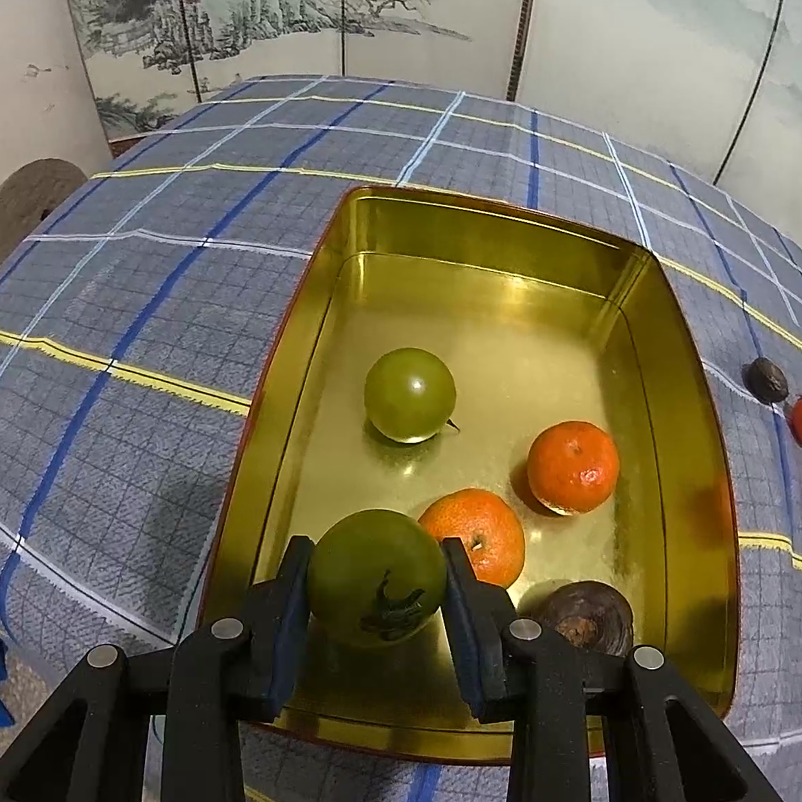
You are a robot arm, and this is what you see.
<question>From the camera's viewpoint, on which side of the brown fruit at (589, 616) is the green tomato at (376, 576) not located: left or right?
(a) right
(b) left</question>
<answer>a</answer>
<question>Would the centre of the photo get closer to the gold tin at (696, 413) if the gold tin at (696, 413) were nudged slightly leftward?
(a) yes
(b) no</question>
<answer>a</answer>
